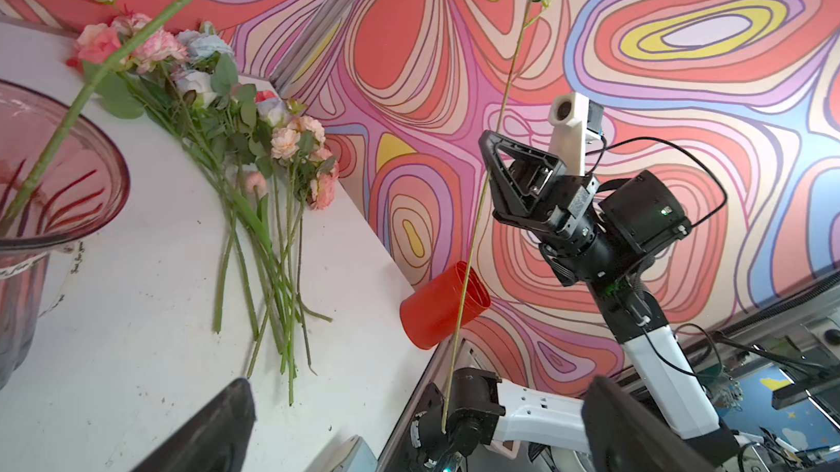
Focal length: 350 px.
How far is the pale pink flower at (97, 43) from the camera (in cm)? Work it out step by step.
Actual size ≈ 5.1 cm
Edge pixels: (94, 62), (102, 24)
Size in pixels = √((102 − 94)² + (62 − 24)²) = 39 px
Distance from the camera = focal length × actual size / size in pixels = 350 × 5.1 / 39 = 45.8 cm
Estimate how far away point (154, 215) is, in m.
0.43
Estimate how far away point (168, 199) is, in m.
0.46
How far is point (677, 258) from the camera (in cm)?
66.7
